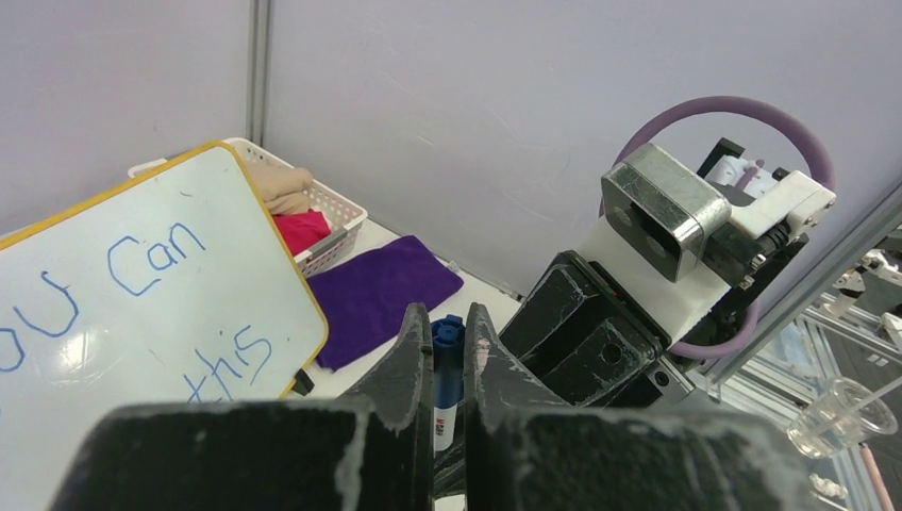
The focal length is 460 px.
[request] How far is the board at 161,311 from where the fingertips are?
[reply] 37 centimetres
